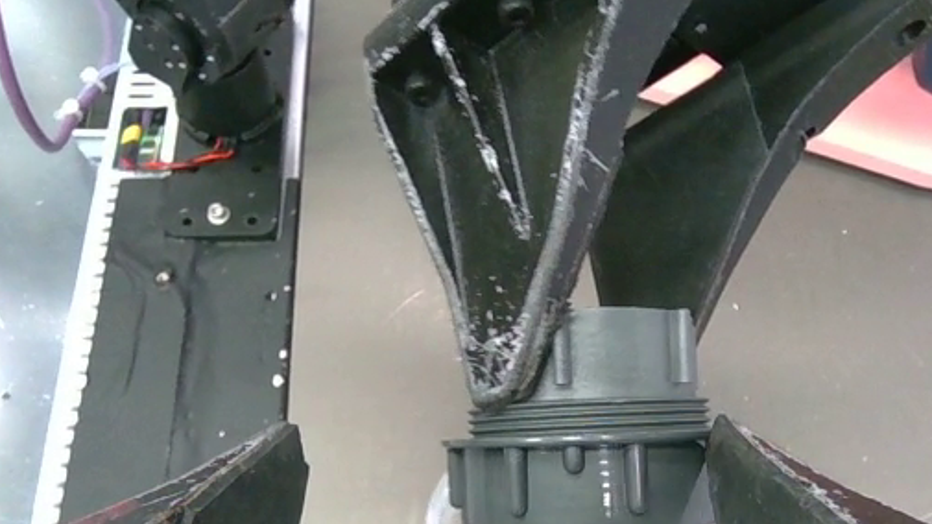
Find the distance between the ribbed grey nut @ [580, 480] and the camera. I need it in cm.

14.3

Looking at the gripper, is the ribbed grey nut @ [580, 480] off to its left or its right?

right

